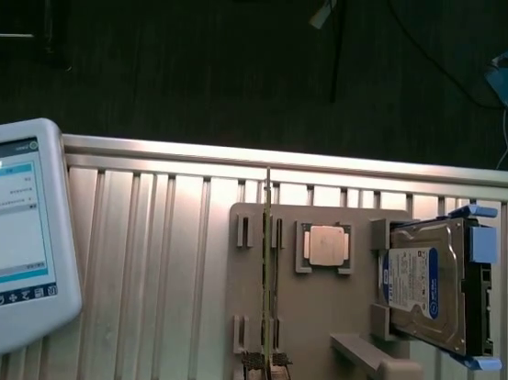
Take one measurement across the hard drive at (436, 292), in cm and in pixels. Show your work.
True size ≈ 10.1 cm
Edges: (435, 345), (438, 220)
Size in the image = sqrt((438 - 435)^2 + (345 - 220)^2) = 125 px
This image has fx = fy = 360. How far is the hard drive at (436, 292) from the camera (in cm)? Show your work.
Depth = focal length * true size / size in the image = 360 * 10.1 / 125 = 29.1 cm
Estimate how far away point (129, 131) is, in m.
1.249
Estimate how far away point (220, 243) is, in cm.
40.6
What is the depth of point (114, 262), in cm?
39.8
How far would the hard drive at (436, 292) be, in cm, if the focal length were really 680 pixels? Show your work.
Depth = focal length * true size / size in the image = 680 * 10.1 / 125 = 54.9 cm
